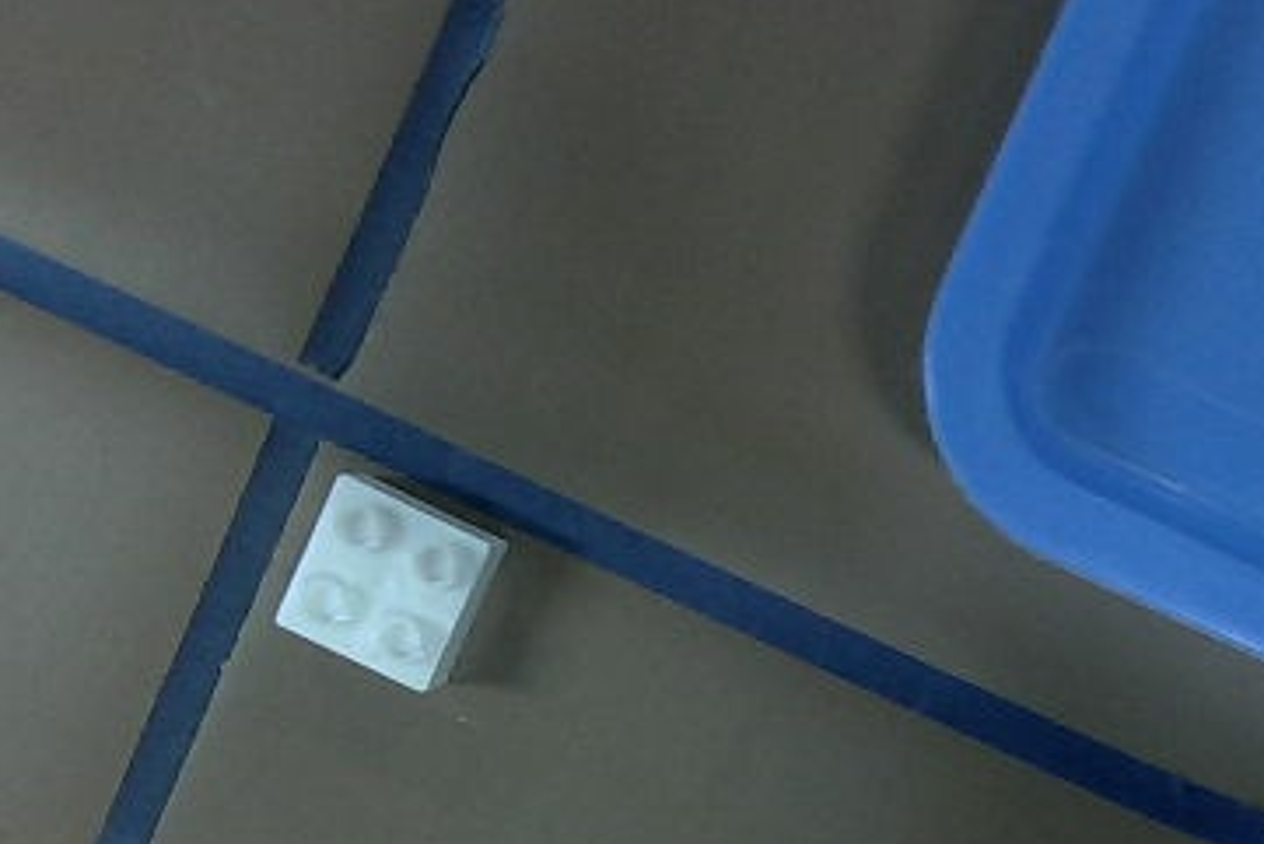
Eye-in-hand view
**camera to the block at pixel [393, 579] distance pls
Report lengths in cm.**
30.6

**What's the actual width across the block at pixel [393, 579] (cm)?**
3.5

